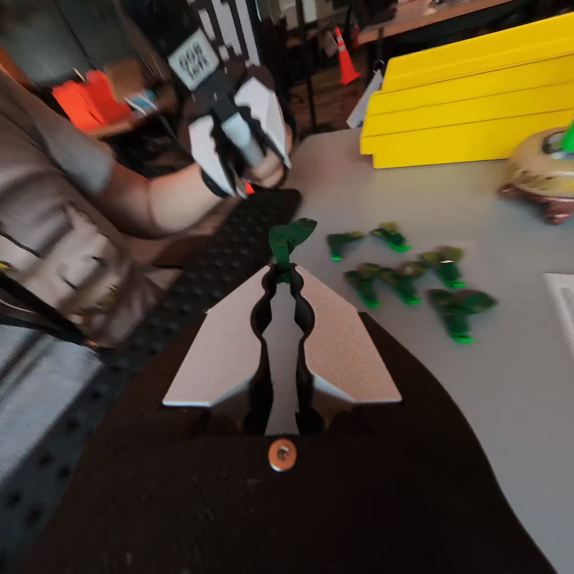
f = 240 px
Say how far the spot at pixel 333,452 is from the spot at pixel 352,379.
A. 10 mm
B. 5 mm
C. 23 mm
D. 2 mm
C
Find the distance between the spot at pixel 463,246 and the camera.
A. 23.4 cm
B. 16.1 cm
A
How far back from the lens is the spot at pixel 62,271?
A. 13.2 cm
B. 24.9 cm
B
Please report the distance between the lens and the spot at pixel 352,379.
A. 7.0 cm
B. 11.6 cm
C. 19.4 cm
A
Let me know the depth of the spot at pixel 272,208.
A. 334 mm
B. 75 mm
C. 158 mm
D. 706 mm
A
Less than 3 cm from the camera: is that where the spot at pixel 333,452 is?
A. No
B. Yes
A
